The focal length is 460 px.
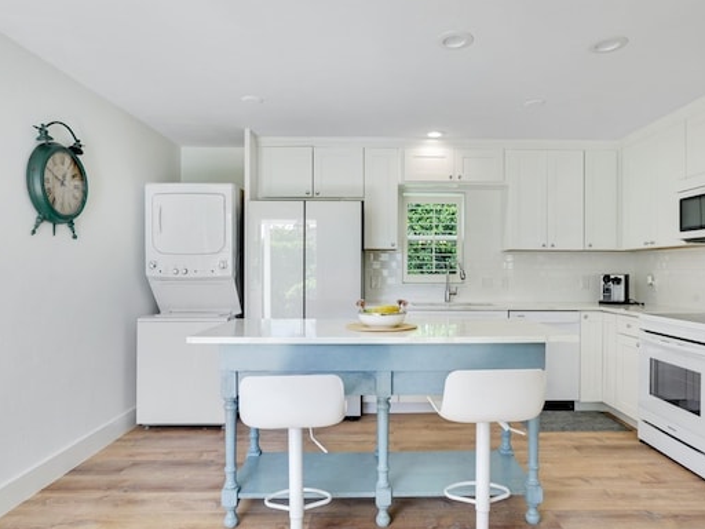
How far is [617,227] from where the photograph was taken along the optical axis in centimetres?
405

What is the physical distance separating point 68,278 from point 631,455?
380cm

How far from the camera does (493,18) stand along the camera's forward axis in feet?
6.99

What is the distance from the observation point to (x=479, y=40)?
2328 mm

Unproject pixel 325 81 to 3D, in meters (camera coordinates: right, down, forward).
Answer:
(-0.16, -1.13, 2.90)

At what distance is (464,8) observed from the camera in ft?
6.77

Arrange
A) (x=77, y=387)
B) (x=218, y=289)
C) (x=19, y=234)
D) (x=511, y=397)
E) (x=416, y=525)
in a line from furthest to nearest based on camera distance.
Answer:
1. (x=218, y=289)
2. (x=77, y=387)
3. (x=19, y=234)
4. (x=416, y=525)
5. (x=511, y=397)

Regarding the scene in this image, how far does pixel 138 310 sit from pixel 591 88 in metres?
3.69

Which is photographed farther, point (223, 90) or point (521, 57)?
point (223, 90)

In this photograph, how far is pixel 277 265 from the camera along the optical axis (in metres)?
3.80

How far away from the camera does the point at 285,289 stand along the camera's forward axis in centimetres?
377

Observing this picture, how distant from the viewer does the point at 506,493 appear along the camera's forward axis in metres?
2.14

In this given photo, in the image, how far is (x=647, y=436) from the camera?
9.93ft

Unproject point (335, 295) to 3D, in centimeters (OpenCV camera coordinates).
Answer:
(-13, 26, 376)

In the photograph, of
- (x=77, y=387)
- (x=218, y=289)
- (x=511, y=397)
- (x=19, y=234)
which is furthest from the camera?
(x=218, y=289)

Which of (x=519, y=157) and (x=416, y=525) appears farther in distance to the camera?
(x=519, y=157)

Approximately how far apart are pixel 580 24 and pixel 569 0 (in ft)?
0.75

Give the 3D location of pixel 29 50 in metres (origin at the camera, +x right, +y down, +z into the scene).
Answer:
(-1.74, -1.16, 2.64)

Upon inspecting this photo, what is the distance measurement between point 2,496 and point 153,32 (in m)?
2.43

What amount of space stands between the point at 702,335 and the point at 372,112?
102 inches

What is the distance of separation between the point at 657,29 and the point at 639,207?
196cm

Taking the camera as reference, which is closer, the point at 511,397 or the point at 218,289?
the point at 511,397

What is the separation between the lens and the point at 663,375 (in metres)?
2.86
